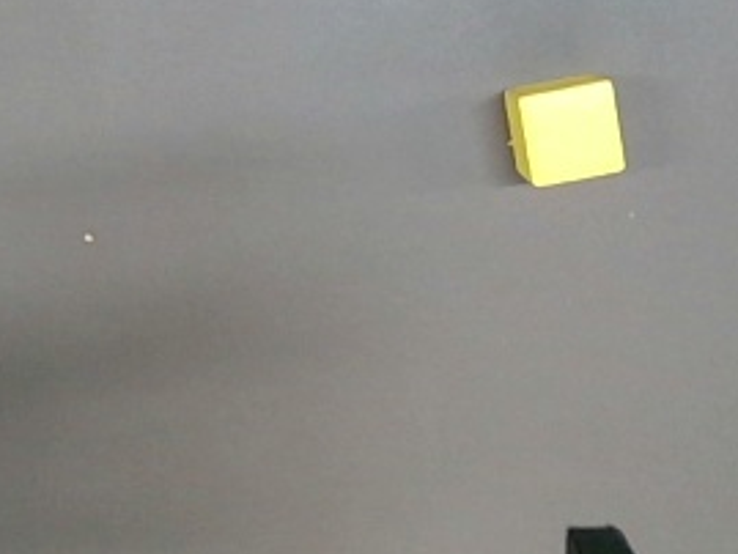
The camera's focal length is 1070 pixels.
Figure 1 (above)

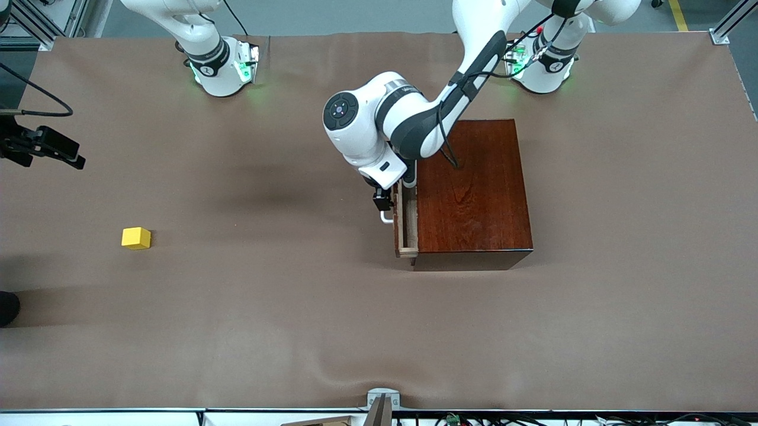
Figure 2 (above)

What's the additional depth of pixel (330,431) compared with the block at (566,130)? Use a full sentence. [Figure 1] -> Pixel (330,431) is more remote from the camera than the block at (566,130) by 86 millimeters.
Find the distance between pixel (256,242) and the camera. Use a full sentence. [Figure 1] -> Pixel (256,242) sits 602 millimeters from the camera.
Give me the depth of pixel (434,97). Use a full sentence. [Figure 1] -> The depth of pixel (434,97) is 586 millimeters.
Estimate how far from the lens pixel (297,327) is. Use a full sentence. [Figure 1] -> The depth of pixel (297,327) is 615 millimeters.
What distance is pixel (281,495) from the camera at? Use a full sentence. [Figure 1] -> Pixel (281,495) lies at roughly 640 millimeters from the camera.
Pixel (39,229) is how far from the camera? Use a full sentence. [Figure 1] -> The camera is separated from pixel (39,229) by 596 millimeters.
